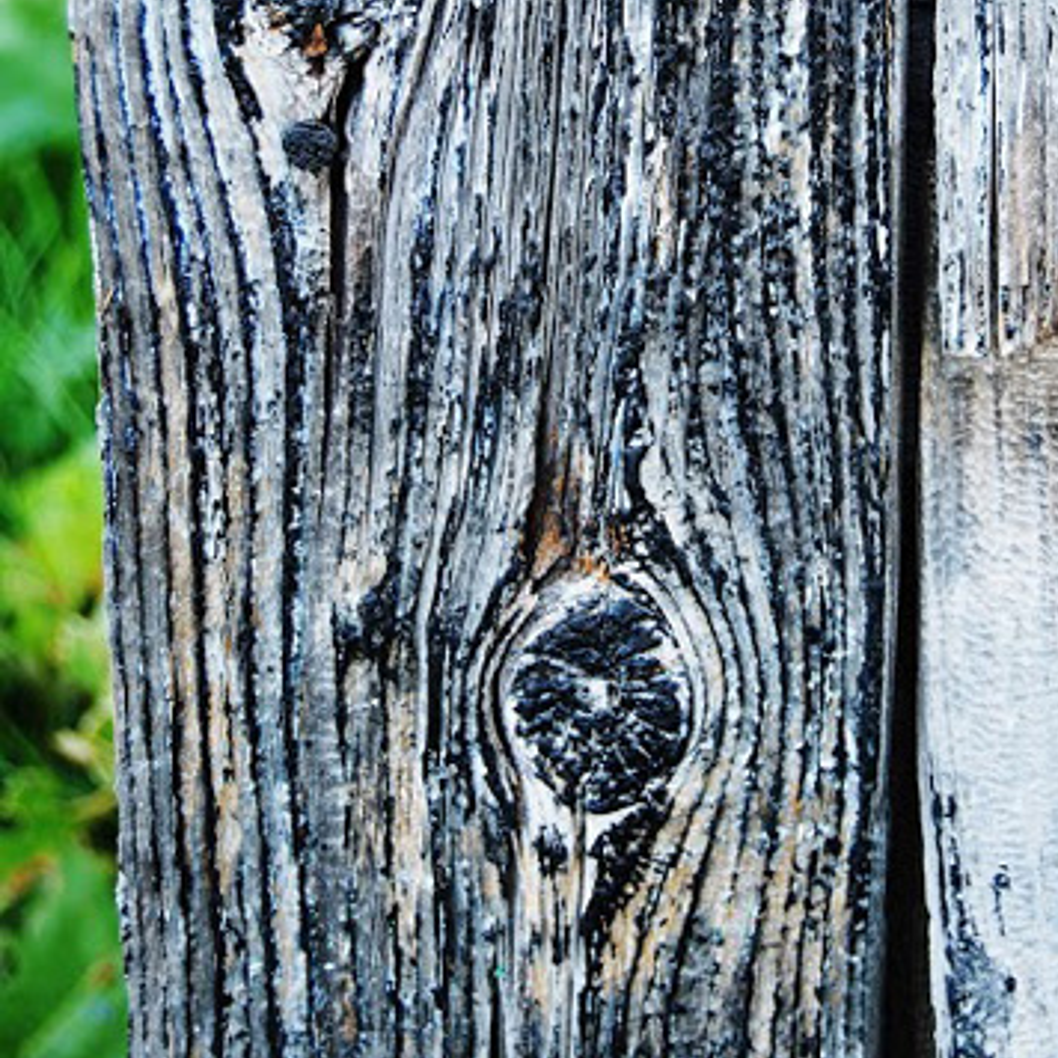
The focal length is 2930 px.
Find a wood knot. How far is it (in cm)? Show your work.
Position in the image: (598, 699)
Edges: (592, 583), (607, 812)
Span in the image = √((607 - 592)² + (812 - 583)²) = 229 px
Physical span ≈ 2.9 cm
Depth = focal length × physical span / span in the image = 2930 × 2.9 / 229 = 37.1 cm
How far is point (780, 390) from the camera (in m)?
0.370
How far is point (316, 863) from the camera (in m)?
0.378
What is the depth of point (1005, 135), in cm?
36.2
